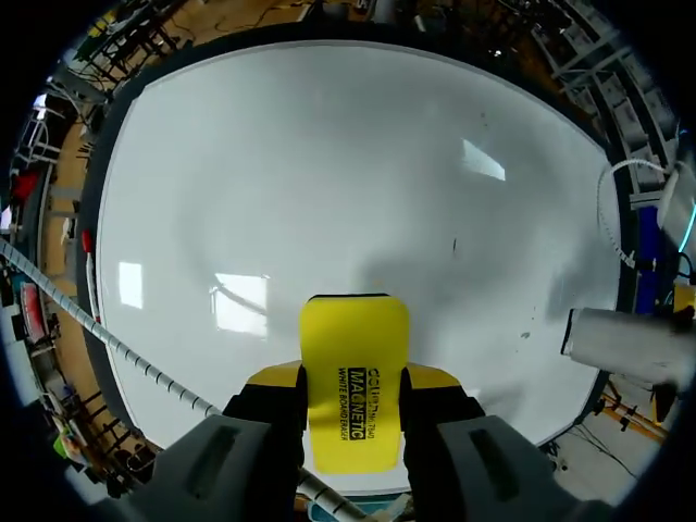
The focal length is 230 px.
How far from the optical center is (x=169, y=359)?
17.8cm

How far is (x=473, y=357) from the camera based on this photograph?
19.3 centimetres

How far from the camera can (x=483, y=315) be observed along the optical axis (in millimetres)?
191

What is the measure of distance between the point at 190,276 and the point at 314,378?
165 millimetres

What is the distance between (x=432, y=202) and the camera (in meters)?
0.18

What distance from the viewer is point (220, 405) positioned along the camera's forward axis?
0.18 metres

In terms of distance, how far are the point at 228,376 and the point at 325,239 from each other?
0.16 metres

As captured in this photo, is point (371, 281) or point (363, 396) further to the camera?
point (371, 281)

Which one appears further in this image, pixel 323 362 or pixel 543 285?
pixel 543 285

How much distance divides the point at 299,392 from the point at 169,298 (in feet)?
0.63

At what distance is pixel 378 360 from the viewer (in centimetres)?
9.3

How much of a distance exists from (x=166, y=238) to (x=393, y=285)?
0.737 feet

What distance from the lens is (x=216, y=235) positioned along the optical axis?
176 mm

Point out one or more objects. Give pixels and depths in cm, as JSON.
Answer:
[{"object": "yellow block eraser", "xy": [353, 375], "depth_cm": 9.2}]

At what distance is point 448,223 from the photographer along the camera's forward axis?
185mm

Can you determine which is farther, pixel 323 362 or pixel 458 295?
pixel 458 295

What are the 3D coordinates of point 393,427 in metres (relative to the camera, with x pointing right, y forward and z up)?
(0.019, 0.090, -0.078)

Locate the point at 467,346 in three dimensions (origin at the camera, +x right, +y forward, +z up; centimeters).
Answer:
(10.9, 19.2, -7.7)
